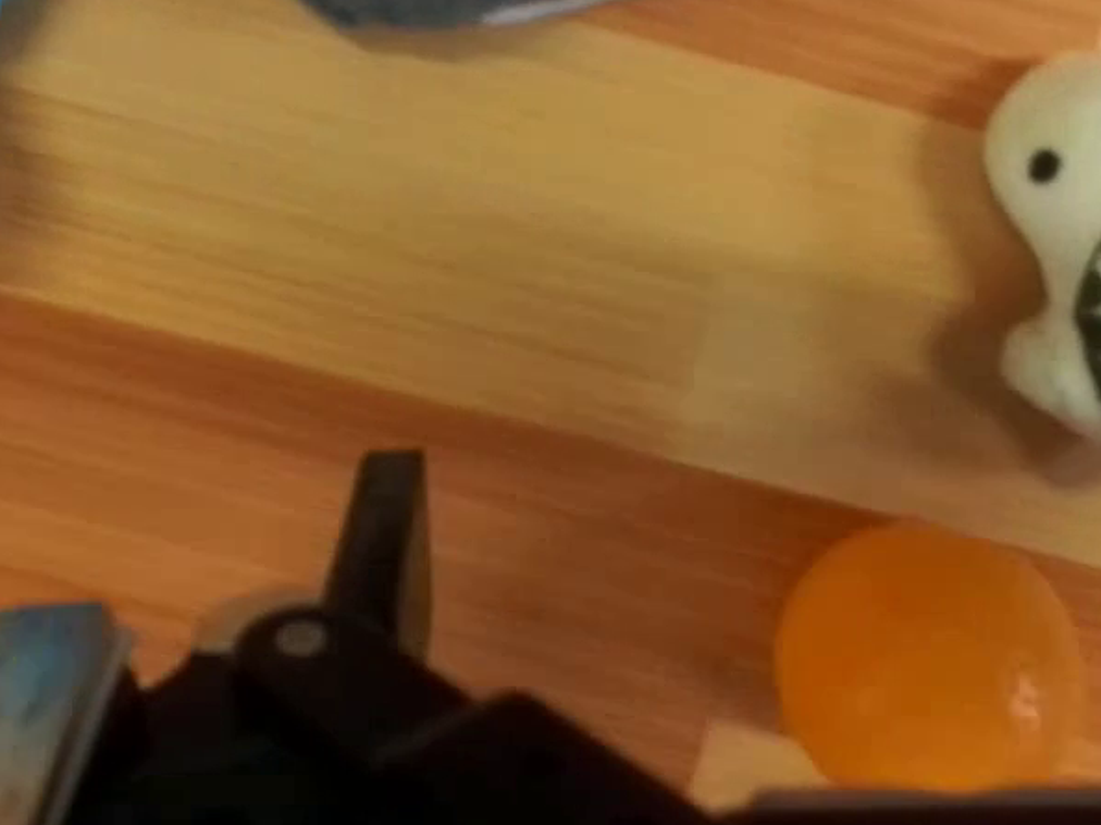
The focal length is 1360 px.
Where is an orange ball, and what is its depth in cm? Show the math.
Position in the image: (924, 648)
Edges: (776, 658), (1077, 658)
Span in pixels = 1077 − 776 = 301 px
Physical span ≈ 4.4 cm
Depth = focal length × physical span ÷ span in pixels = 1360 × 4.4 ÷ 301 = 19.9 cm
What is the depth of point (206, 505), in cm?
22.4
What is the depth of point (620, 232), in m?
0.207
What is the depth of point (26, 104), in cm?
20.4
